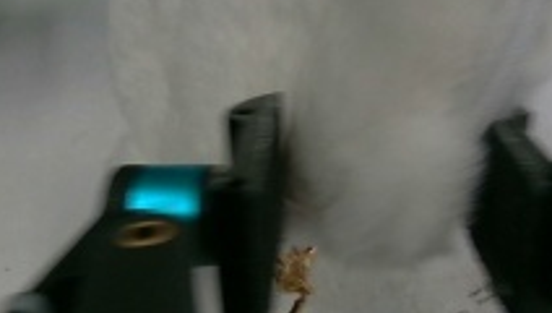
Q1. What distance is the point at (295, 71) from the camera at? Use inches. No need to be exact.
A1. 4 in

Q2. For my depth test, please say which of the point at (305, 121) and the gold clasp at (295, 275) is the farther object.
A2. The gold clasp at (295, 275)

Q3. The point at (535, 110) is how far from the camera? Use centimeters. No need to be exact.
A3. 19 cm

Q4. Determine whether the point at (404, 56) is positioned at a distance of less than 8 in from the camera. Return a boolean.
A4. True

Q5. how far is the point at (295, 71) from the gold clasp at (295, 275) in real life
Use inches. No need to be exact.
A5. 3 in

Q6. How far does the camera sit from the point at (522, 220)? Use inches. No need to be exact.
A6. 3 in

